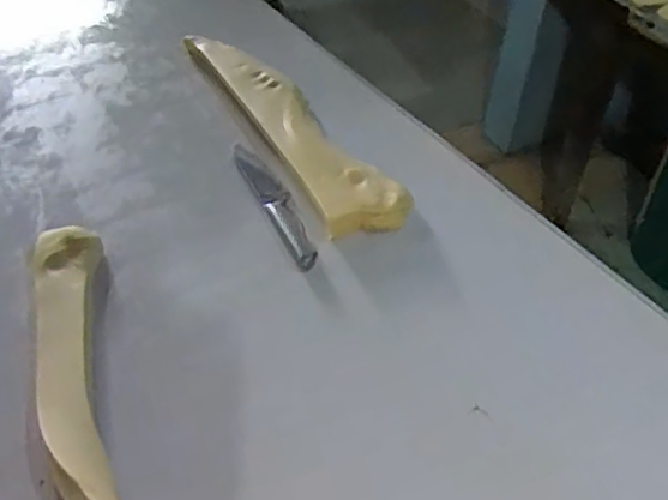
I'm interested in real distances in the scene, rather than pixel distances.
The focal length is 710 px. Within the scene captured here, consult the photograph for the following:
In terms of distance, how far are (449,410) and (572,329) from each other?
180 mm

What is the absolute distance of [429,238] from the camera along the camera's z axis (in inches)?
37.58

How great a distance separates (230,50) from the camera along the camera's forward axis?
1.25m

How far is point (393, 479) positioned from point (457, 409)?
10.3 cm

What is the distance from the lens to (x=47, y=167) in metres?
1.04

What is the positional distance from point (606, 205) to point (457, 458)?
164.5cm

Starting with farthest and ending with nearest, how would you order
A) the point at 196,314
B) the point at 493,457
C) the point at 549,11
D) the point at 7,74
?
the point at 549,11 → the point at 7,74 → the point at 196,314 → the point at 493,457

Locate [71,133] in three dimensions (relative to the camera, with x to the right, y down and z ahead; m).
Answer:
(-0.411, -0.182, 1.106)

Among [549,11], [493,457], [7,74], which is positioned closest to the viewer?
[493,457]

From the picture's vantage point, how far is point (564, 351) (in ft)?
2.68

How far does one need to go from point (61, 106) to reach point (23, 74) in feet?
0.42

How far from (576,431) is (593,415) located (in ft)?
0.09

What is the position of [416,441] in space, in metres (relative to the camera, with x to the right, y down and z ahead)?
(0.091, 0.211, 0.783)

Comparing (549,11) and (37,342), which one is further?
(549,11)

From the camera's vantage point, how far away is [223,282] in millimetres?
909

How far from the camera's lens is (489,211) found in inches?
40.25

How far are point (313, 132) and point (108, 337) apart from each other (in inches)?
17.25

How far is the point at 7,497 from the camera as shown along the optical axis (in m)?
0.69

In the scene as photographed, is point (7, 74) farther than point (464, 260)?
Yes

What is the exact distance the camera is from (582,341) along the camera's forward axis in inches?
32.23

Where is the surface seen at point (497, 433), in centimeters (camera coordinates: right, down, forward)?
(17.9, 20.0, 77.7)

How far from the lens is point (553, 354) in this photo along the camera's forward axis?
0.81 m

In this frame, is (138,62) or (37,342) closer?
(37,342)
